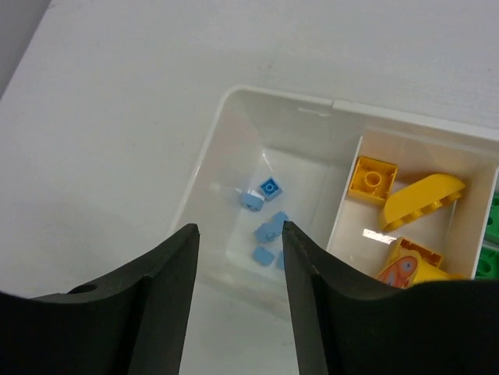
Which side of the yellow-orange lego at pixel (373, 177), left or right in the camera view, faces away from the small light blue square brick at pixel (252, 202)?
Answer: Right.
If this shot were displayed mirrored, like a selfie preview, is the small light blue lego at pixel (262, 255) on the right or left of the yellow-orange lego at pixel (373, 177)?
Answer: Right.
